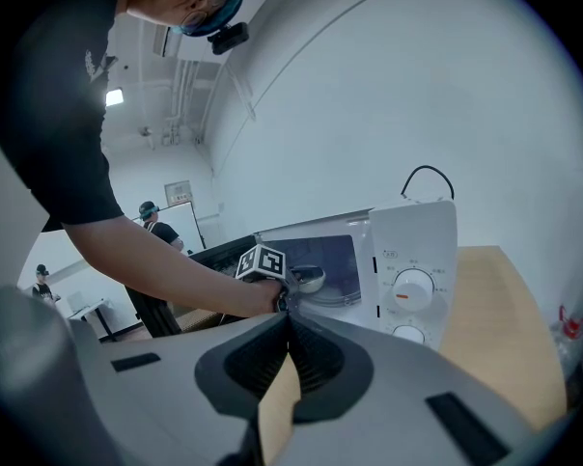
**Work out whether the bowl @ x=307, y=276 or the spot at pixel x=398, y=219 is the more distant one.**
bowl @ x=307, y=276

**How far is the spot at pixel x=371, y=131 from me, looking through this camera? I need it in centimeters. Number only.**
55.1

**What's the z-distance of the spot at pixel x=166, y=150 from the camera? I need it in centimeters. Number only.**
190.9

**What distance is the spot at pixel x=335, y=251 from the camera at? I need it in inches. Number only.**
21.2

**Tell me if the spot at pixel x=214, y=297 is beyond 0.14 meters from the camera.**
yes

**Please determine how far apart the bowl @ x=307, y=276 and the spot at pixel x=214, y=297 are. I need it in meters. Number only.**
0.200

